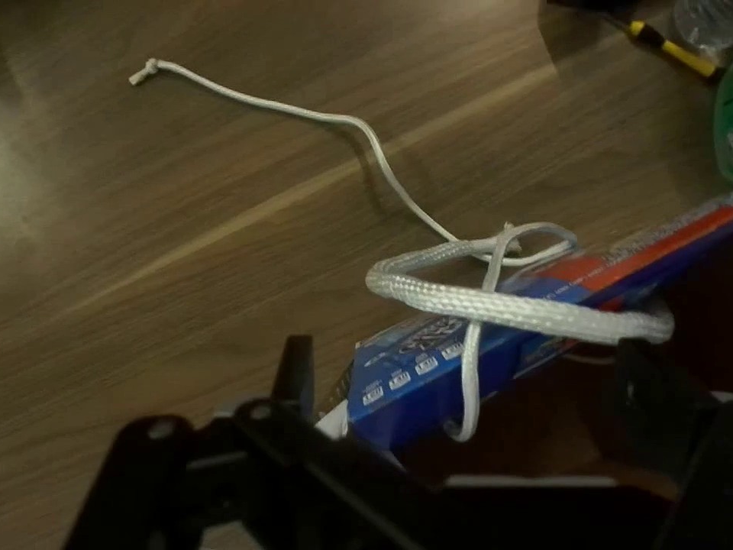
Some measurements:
How far is point (83, 161) from me, looking through this camera? Answer: I'd say 486 mm.
Looking at this photo, is point (455, 273) or point (662, 371) farther from where the picture was taken? Answer: Point (455, 273), by depth.
distance camera point (40, 490) Answer: Point (40, 490) sits about 484 mm away.
the camera and point (203, 299) more than 280 mm apart? Return a boolean. Answer: true
Check whether the distance from the camera to point (563, 50) is below 200 mm. Return a boolean. Answer: false
What's the camera depth reading for point (450, 76)? Answer: 472 mm.
